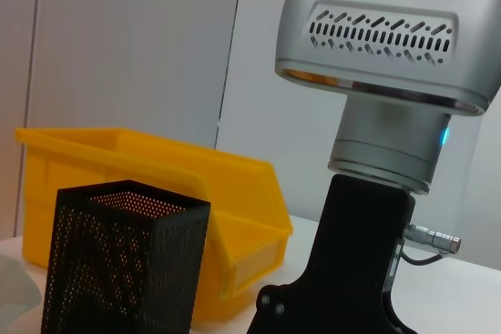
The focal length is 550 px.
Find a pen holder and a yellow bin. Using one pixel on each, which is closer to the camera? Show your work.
Pen holder: pixel (128, 244), depth ≈ 32.8 cm
Yellow bin: pixel (250, 224), depth ≈ 55.1 cm
Compare the depths: 32.8 < 55.1
Answer: pen holder
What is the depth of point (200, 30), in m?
0.829
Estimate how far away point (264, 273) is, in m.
0.503
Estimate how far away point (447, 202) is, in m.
0.846
